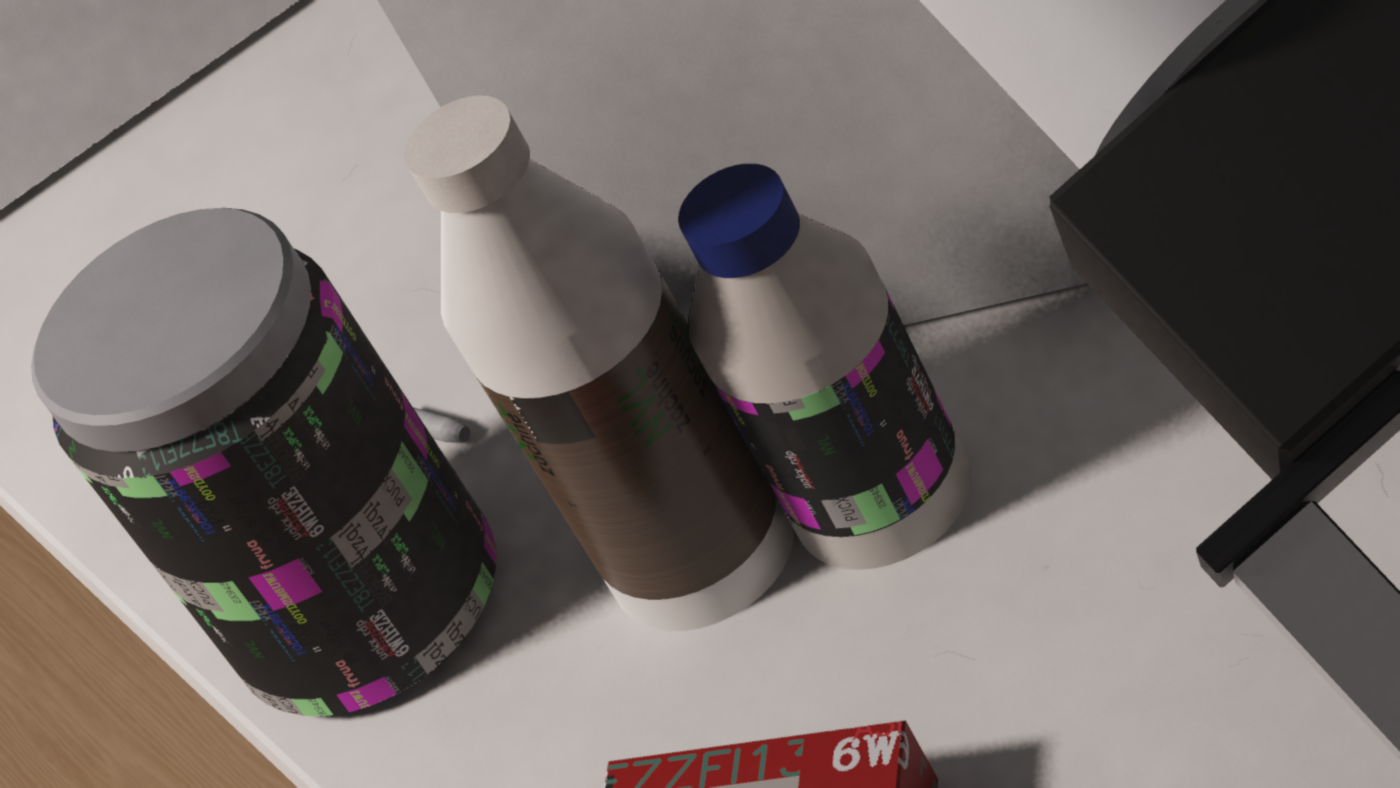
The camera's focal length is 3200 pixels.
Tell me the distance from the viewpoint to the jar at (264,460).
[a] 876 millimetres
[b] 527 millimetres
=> [a] 876 millimetres
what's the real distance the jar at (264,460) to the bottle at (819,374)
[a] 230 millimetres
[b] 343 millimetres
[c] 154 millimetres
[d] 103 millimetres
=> [c] 154 millimetres
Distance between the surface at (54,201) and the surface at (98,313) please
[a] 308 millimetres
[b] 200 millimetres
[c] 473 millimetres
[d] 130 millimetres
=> [a] 308 millimetres
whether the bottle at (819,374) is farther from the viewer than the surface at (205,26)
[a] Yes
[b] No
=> [b] No
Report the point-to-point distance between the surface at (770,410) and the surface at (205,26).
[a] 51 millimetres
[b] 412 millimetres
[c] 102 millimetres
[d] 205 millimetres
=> [b] 412 millimetres
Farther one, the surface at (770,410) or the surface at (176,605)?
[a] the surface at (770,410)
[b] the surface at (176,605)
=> [b] the surface at (176,605)
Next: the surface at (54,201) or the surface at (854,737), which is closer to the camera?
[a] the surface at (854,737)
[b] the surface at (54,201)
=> [a] the surface at (854,737)
